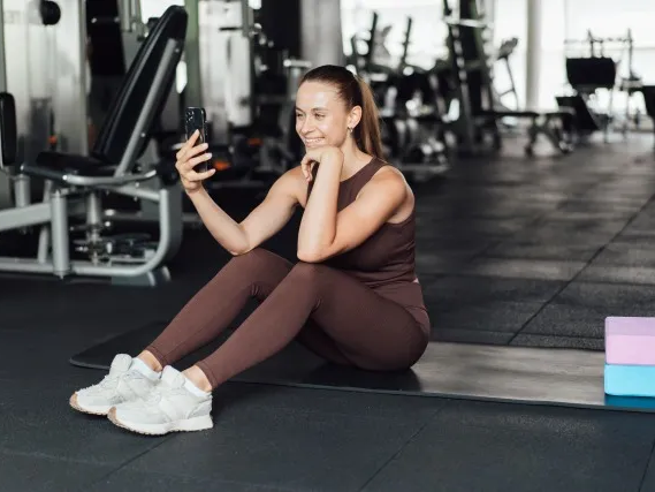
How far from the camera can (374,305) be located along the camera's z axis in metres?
2.20

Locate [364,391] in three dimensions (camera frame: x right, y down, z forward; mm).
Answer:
(80, 316, 2316)

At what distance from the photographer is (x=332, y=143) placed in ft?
7.29

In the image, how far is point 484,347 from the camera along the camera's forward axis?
2.74 meters

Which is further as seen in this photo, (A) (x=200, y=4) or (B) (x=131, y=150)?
(A) (x=200, y=4)

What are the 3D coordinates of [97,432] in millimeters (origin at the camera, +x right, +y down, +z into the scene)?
(-448, 363, 2073)

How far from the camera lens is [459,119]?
390 inches

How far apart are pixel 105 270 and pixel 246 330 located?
1893 millimetres

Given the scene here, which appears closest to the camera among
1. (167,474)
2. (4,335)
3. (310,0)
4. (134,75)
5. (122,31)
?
(167,474)

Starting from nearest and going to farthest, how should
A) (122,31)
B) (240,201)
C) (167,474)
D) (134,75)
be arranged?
(167,474), (134,75), (122,31), (240,201)

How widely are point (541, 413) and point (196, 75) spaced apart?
4.06 m

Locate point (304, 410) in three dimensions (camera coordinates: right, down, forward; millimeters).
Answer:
(-48, 341, 2206)

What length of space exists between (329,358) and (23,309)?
4.44ft

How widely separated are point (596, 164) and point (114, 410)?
7.22 meters

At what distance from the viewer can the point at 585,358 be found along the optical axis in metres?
2.59

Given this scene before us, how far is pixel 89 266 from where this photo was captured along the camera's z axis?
12.7ft

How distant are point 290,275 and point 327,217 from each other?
0.14 meters

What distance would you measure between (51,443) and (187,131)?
0.66 m

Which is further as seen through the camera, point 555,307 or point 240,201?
point 240,201

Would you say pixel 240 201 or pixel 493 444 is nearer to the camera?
pixel 493 444

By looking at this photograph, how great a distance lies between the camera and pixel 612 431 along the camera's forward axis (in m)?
2.04

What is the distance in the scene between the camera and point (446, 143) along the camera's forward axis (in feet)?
31.8

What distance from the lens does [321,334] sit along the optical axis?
7.74 feet
